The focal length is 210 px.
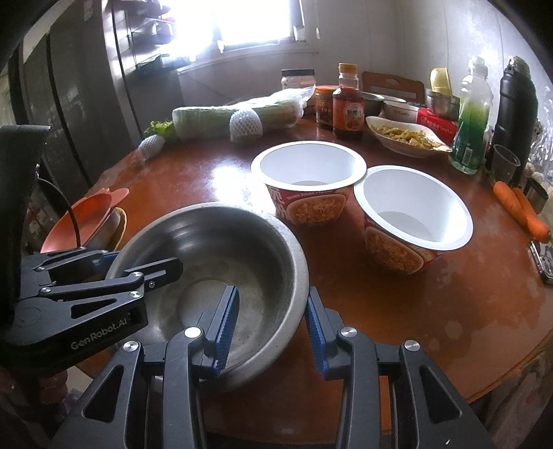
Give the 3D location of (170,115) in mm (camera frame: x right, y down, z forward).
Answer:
(-612, -727, 1019)

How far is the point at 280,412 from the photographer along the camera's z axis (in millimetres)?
97

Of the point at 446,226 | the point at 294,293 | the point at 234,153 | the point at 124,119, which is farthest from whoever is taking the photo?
the point at 124,119

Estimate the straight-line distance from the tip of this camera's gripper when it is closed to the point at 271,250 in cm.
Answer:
3.5

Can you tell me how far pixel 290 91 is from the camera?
0.359m

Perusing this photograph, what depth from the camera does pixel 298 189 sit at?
0.513ft

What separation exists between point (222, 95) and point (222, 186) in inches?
49.81

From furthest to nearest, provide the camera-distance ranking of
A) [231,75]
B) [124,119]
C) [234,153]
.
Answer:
1. [231,75]
2. [124,119]
3. [234,153]

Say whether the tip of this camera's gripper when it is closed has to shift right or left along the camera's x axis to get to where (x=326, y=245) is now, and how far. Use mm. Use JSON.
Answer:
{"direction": "right", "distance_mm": 47}

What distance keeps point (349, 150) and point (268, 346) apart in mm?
199

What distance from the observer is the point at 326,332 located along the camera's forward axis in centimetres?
8.0

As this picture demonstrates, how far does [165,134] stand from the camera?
42.3cm

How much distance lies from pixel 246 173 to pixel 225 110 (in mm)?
186

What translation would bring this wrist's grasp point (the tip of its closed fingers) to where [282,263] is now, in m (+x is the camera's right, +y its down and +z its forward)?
(0.005, -0.019, 0.013)

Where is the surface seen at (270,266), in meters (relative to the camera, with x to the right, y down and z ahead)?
(-0.002, 0.022, 0.154)

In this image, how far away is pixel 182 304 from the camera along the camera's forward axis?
0.518 feet

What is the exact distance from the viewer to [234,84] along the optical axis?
111.2 cm

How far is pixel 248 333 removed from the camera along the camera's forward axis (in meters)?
0.137

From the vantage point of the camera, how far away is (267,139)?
0.388 m

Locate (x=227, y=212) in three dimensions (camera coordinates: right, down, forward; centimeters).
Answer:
(-3.6, -2.0, 16.8)

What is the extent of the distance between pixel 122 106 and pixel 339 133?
0.912m

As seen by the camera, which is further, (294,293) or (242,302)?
(242,302)

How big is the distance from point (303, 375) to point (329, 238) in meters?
0.121

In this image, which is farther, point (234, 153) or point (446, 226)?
point (234, 153)

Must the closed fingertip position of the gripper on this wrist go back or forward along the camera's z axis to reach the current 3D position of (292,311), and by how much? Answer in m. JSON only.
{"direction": "back", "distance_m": 0.026}

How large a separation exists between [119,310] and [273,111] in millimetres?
403

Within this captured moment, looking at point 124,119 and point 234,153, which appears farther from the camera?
point 124,119
